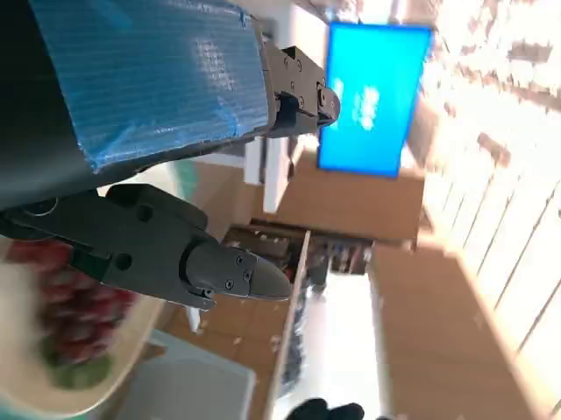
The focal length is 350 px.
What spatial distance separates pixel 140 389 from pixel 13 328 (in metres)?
0.828

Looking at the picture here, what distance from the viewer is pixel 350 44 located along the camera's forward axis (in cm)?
115.1

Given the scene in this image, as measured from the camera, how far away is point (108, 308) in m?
0.274

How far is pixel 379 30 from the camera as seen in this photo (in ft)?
3.632

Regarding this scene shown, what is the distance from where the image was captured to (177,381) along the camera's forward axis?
3.139ft

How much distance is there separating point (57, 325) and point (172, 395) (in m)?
0.789

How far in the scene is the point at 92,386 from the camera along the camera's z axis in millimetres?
292

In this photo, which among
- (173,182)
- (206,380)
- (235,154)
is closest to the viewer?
(173,182)

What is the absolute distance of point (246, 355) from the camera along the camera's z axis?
6.514ft

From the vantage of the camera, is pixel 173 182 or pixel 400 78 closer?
pixel 173 182

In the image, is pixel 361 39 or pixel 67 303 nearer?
pixel 67 303

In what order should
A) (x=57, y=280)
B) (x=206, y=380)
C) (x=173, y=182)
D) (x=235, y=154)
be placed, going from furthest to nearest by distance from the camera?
1. (x=235, y=154)
2. (x=206, y=380)
3. (x=173, y=182)
4. (x=57, y=280)

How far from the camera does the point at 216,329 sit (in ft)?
6.921

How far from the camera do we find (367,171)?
1359 millimetres

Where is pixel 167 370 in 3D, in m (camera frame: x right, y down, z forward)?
(-0.317, 0.452, 0.972)

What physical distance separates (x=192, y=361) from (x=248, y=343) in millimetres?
1123

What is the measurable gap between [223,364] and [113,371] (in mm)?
731

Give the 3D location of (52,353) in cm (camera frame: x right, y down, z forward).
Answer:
(-18.6, 11.5, 27.8)

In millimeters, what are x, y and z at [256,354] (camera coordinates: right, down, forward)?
(-134, 832, 1996)

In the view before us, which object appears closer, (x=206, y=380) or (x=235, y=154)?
(x=206, y=380)

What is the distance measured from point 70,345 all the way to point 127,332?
0.084 m

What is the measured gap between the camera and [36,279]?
10.33 inches

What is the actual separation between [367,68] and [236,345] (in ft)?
5.393
